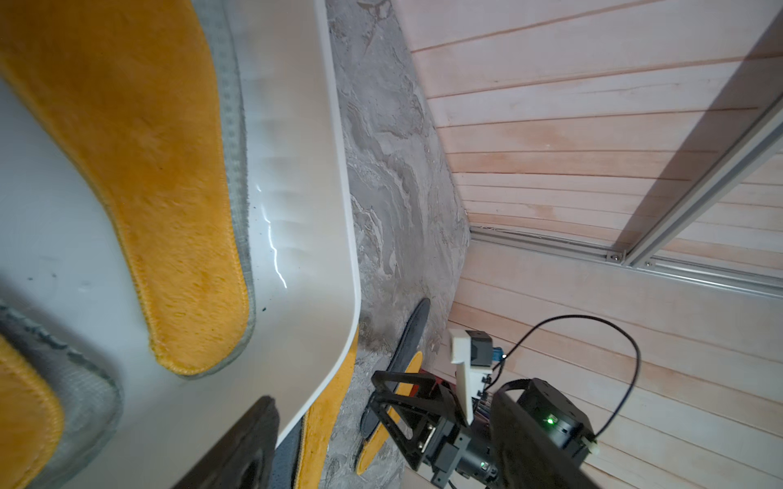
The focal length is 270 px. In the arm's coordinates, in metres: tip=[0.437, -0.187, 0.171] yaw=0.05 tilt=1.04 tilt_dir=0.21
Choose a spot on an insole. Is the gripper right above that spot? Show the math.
Insole: at (107, 67)
Spot straight below the gripper: (193, 305)
Offset right in the picture ≈ -0.012 m
Offset up in the picture ≈ 0.109 m
Picture right, in the arm's axes = (cos(yaw), sin(yaw)) = (cos(0.05), sin(0.05)) = (0.999, 0.050)
Picture up, in the arm's axes = (-sin(yaw), cos(yaw)) = (-0.050, 0.999)
Move = offset right · picture right + offset up · picture up = -0.012 · (0.999, 0.050) + 0.109 · (-0.050, 0.999) = (-0.017, 0.108) m
Target = tip + move = (0.437, -0.187) + (-0.017, 0.108) = (0.420, -0.079) m
Distance to move = √((-0.017)² + 0.108²) = 0.109 m
Lined up (within 0.02 m)? 0.109 ≥ 0.02, so no
